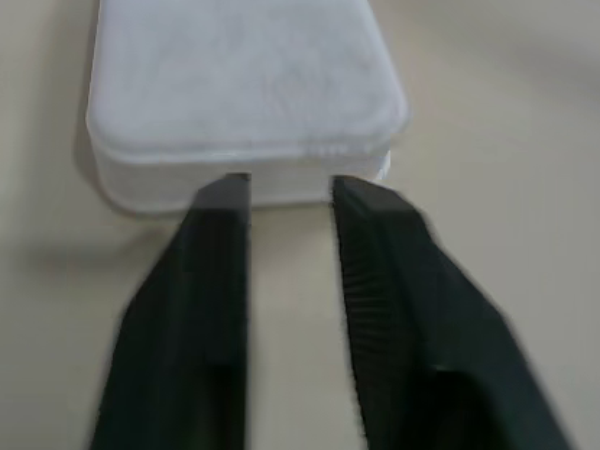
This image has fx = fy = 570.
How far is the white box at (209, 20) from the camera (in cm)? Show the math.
Actual size ~ 7.5 cm
Endpoints: (98, 28), (371, 10)
Size in the image = sqrt((371 - 98)**2 + (28 - 10)**2) = 274 px
Depth = focal length * actual size / size in the image = 570 * 7.5 / 274 = 15.6 cm
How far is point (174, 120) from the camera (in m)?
0.133
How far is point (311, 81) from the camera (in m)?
0.141
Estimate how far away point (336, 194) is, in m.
0.093
